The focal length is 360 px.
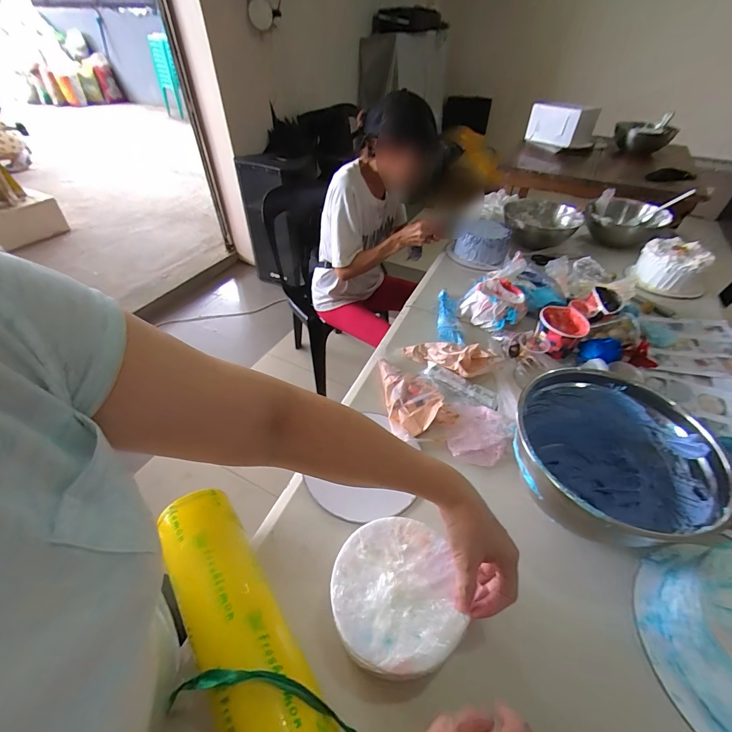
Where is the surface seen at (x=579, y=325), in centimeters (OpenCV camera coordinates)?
(44.7, -8.6, 75.1)

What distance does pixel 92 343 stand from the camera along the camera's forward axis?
0.666 ft

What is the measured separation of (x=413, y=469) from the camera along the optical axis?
14.65 inches

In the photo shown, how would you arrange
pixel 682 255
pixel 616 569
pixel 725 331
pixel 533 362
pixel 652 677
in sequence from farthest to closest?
pixel 682 255
pixel 725 331
pixel 533 362
pixel 616 569
pixel 652 677

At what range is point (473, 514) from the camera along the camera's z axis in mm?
371

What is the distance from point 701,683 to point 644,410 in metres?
0.318

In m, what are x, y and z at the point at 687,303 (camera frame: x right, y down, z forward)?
(0.835, -0.163, 0.932)

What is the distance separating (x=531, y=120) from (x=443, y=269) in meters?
0.857

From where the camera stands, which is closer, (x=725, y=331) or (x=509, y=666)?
(x=509, y=666)

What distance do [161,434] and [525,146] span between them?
1.755 meters

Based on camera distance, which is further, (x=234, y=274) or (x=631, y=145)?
(x=234, y=274)

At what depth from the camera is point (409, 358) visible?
2.482ft

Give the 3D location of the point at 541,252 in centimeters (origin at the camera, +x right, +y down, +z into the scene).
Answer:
(54.1, -35.1, 110.5)

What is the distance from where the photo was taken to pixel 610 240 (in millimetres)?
1115

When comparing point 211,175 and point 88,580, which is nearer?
point 88,580

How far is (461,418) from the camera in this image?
627 millimetres

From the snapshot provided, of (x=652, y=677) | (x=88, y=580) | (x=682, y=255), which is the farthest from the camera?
(x=682, y=255)

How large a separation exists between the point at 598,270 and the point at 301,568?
104.1 centimetres

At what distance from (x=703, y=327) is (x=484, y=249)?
1.788 ft

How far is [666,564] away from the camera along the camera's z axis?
479 millimetres

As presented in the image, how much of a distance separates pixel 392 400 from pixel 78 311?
507 mm

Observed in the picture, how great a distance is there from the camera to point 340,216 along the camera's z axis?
107.4 cm

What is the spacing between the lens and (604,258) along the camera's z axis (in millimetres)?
1122
